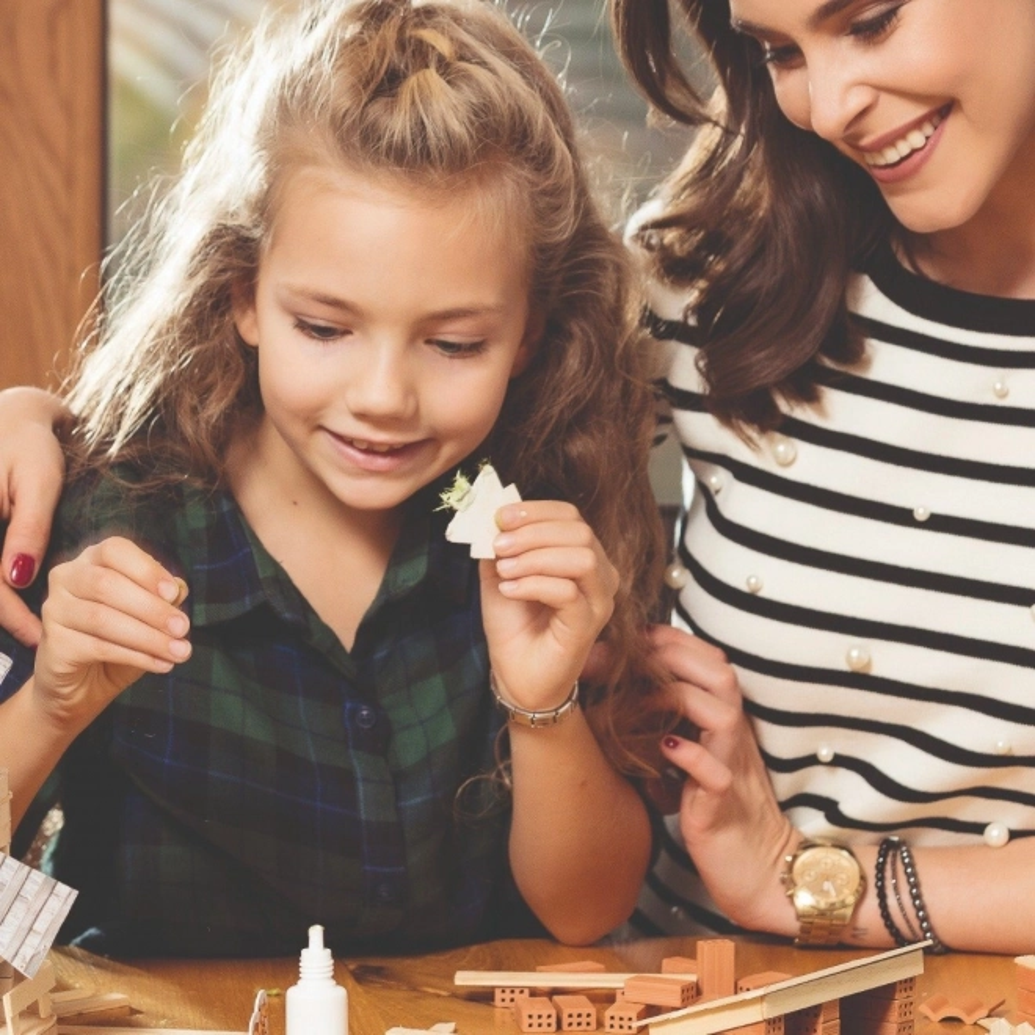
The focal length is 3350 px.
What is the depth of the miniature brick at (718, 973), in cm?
139.5
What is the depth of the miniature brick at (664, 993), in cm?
137.7
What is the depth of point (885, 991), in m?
1.341
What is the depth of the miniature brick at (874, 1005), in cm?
134.3
